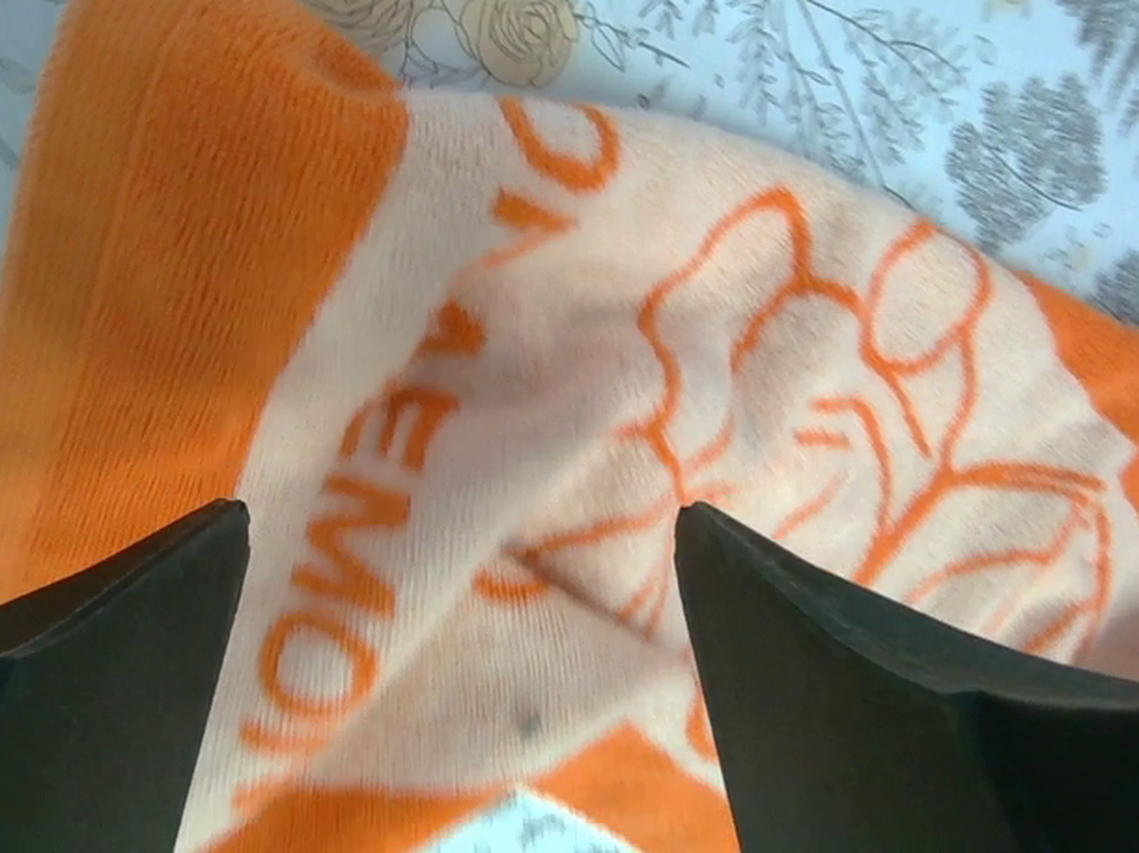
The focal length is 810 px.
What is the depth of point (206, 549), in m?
0.129
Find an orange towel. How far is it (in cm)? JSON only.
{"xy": [462, 321], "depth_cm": 17.4}
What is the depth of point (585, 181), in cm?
16.6
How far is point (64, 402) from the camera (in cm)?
15.3
